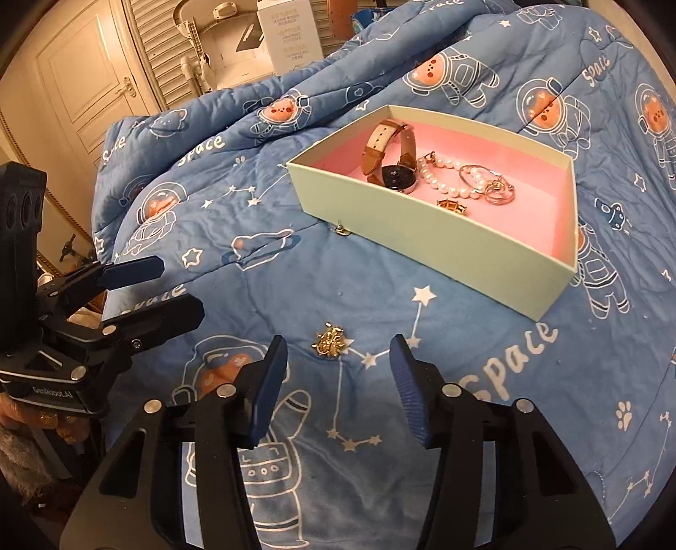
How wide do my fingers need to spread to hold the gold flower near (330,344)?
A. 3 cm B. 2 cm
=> B
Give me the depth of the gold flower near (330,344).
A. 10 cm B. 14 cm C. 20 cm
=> B
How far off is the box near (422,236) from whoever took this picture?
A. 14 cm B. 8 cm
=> A
